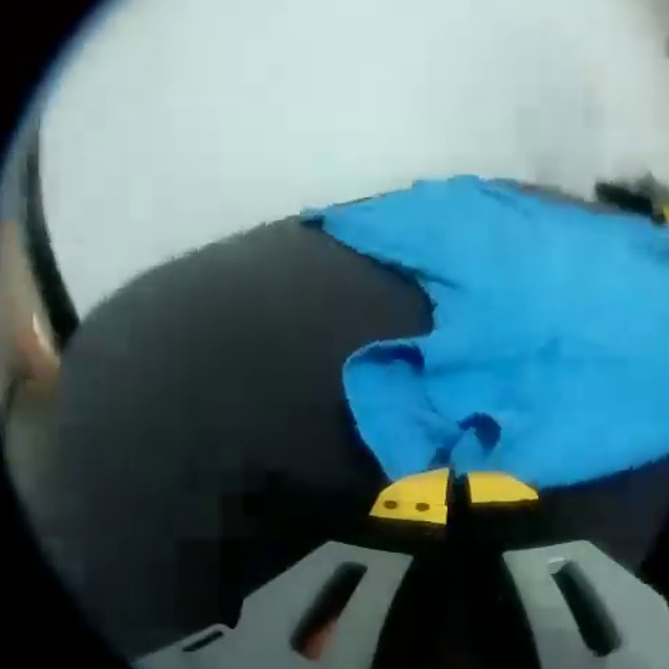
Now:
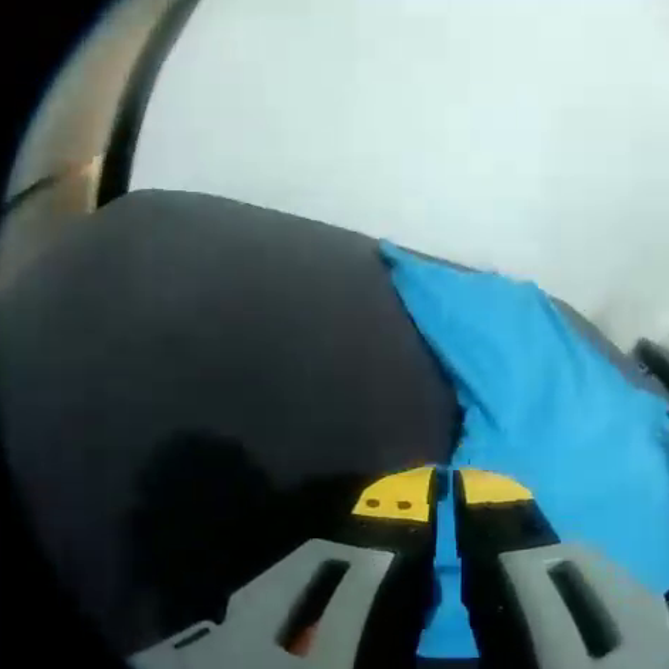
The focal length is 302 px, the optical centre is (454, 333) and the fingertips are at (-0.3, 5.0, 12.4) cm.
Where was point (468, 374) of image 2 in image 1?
[428, 268]
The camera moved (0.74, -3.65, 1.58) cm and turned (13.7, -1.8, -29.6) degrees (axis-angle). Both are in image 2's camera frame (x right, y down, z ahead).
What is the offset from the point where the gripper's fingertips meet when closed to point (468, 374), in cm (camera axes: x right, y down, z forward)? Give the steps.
In image 1: (428, 268)
Lens distortion: small
With the camera's turn undone = (428, 268) rotated by (-13.7, 1.8, 29.6) degrees = (454, 336)
Shift in y = 336 - 374 = -38 px
Pixels from centre = 336 - 333 = 3 px
Depth = (focal length * move down - pixels from centre * move ahead) / shift = (302 * (-3.65) - 3 * 1.58) / (-38) = (-1102.3 - 4.74) / (-38) = -1107.04 / (-38) = 29.1 cm
Right of the camera = (x - centre x) * depth / focal length = (468 - 454) * 29.1 / 302 = 1.3 cm
Down from the camera = (y - centre y) * depth / focal length = (374 - 333) * 29.1 / 302 = 4.0 cm
From the fingertips = (right, down, depth) - fingertips = (1.3, 4.0, 29.1) - (-0.3, 5.0, 12.4) = (1.6, -1.0, 16.7) cm
Between the fingers? no
